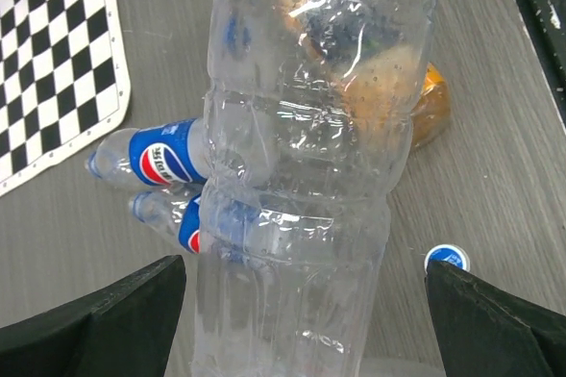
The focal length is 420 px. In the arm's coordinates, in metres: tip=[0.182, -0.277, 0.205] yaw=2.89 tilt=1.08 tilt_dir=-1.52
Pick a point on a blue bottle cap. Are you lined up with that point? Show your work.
Blue bottle cap: at (451, 251)
Where the gripper would land if lowered straight down: (428, 270)
Offset right in the image ≈ 0.018 m
Offset up in the image ≈ 0.014 m
Image right, in the arm's axes = (cos(yaw), sin(yaw)) = (cos(2.89), sin(2.89)) = (-0.969, 0.249)
Image up, in the arm's axes = (-sin(yaw), cos(yaw)) = (-0.249, -0.969)
Move = offset right × image right + offset up × image up = 0.018 × (-0.969, 0.249) + 0.014 × (-0.249, -0.969) = (-0.021, -0.009) m
New position = tip + move = (0.182, -0.277) + (-0.021, -0.009) = (0.161, -0.286) m
Length of the move = √((-0.021)² + (-0.009)²) = 0.023 m
Lined up (within 0.02 m)? 0.023 ≥ 0.02, so no
